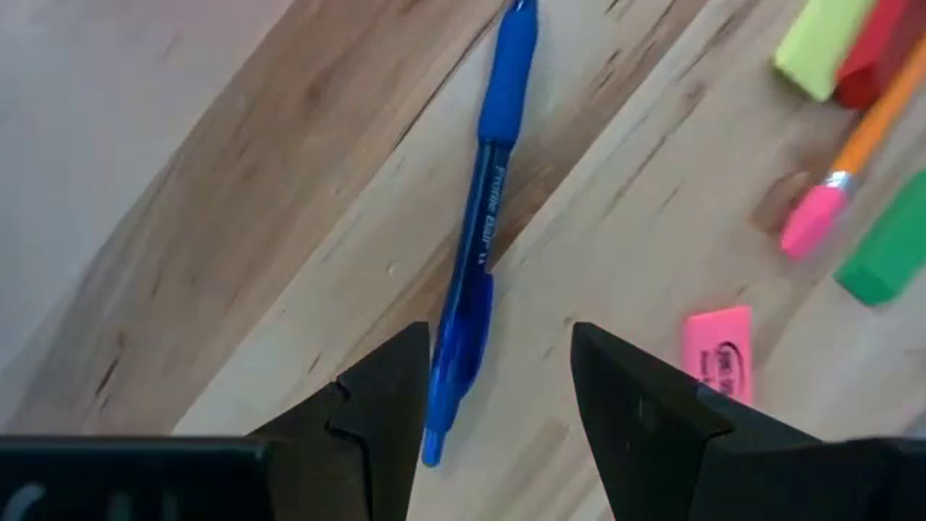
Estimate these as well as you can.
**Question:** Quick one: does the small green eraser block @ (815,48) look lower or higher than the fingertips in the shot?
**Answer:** higher

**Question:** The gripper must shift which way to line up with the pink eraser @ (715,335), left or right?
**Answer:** right

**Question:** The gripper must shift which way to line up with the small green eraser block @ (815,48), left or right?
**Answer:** right

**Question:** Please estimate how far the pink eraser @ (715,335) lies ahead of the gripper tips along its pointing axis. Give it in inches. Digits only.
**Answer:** 1.7

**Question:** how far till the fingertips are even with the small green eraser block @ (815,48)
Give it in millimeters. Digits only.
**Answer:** 62

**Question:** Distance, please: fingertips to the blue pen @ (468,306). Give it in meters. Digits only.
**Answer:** 0.031

